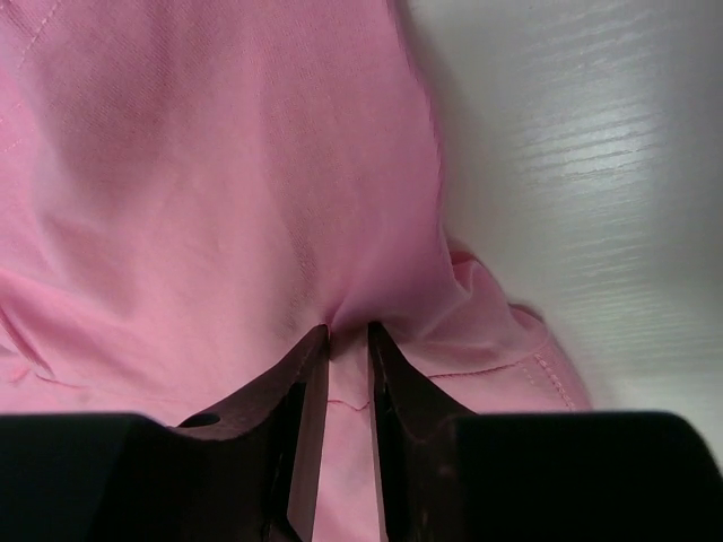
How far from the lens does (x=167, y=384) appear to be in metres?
0.193

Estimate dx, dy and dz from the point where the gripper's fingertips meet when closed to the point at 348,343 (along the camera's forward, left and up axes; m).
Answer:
(0.003, 0.000, -0.004)

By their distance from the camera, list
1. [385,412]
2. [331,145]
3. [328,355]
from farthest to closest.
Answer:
[328,355], [331,145], [385,412]

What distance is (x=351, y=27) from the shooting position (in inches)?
3.81

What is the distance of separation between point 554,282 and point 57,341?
198 millimetres

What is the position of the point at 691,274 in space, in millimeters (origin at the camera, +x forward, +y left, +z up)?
(113, -84, 0)

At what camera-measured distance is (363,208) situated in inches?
4.86

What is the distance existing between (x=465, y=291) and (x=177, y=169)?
91 mm

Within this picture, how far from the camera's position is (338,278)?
140 millimetres

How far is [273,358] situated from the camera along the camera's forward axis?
0.551ft

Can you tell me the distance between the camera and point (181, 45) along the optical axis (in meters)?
0.108

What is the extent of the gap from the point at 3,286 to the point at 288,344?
0.398 ft

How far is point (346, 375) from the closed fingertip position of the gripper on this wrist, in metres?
0.023

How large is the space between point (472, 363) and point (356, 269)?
0.050m

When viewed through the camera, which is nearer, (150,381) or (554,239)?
(554,239)

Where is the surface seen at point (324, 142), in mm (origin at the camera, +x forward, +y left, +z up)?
(115, 10, 34)

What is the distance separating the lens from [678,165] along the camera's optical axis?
0.097 m

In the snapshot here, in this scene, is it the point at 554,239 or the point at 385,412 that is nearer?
the point at 385,412

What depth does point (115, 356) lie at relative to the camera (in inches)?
7.39

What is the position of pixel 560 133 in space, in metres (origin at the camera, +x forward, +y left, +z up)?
(0.099, -0.044, 0.032)

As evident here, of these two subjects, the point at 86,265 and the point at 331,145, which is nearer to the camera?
the point at 331,145

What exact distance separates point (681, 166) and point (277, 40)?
0.312 ft

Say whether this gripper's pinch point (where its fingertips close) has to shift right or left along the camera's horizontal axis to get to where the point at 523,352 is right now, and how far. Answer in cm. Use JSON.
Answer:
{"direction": "right", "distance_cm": 5.5}

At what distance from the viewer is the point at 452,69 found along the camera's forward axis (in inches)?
3.79

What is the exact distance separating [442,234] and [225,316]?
86 millimetres

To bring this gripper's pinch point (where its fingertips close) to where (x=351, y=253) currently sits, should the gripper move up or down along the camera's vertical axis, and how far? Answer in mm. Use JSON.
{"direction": "up", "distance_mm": 25}

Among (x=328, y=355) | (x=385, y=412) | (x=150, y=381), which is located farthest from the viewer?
(x=150, y=381)
